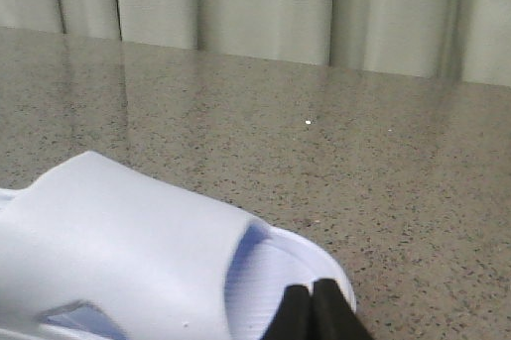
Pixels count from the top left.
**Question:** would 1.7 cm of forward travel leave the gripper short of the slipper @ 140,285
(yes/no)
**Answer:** yes

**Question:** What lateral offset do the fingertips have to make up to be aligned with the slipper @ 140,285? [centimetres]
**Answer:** 5.5 cm left

